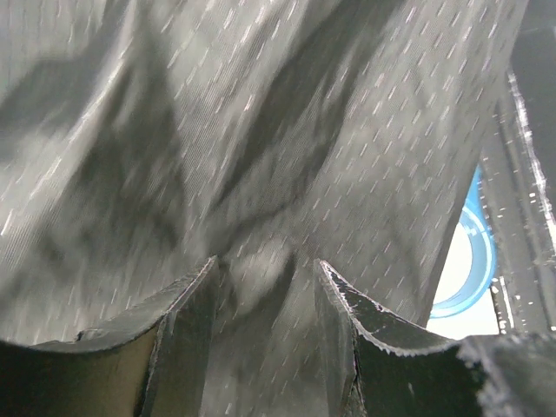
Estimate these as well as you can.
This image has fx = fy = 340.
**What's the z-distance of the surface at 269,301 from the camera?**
6.8in

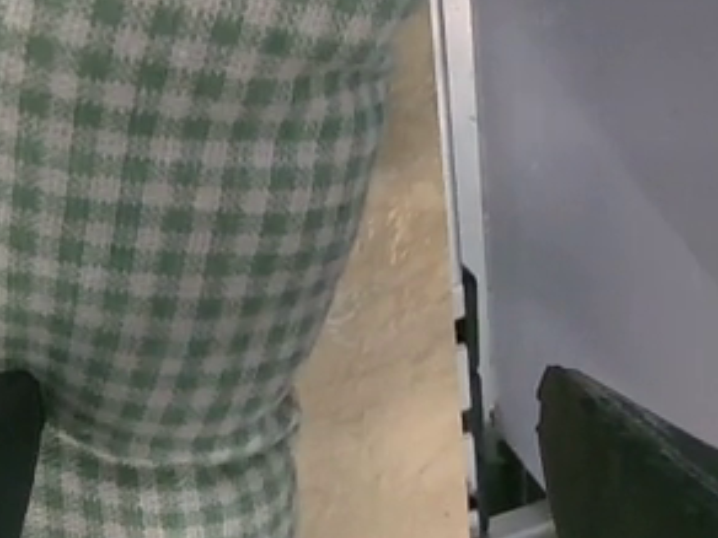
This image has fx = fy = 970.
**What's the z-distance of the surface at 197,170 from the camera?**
4.8in

